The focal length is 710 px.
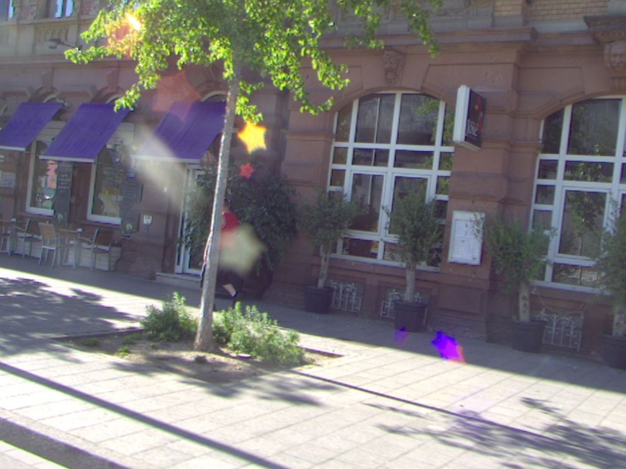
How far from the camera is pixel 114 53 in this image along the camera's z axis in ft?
27.3

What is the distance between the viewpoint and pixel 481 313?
10.8 metres

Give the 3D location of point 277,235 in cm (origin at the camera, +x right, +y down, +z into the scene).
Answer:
(-60, 2, 1218)

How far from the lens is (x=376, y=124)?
614 inches

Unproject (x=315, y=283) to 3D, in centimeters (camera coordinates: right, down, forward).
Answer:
(5, 82, 1250)

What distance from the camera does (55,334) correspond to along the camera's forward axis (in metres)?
7.88

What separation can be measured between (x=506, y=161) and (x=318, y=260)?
356 centimetres

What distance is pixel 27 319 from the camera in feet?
28.2

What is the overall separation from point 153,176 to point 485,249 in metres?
7.13

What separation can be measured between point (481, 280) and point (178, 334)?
4936mm

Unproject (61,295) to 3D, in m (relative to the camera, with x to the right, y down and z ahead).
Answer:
(-3.92, 0.91, 11.09)

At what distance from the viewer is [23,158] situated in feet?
57.3

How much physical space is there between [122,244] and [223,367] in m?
9.02

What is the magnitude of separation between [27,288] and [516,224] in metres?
7.69

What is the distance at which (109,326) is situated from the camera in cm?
875

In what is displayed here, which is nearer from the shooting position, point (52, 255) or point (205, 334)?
point (205, 334)

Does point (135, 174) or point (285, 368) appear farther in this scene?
point (135, 174)

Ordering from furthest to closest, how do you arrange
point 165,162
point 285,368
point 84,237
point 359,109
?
point 84,237, point 359,109, point 165,162, point 285,368

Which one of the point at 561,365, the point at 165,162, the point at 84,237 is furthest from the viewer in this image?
the point at 84,237

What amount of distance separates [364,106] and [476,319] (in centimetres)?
591

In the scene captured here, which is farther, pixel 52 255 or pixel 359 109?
pixel 52 255

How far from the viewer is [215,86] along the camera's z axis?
45.8 feet

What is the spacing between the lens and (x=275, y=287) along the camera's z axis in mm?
12854
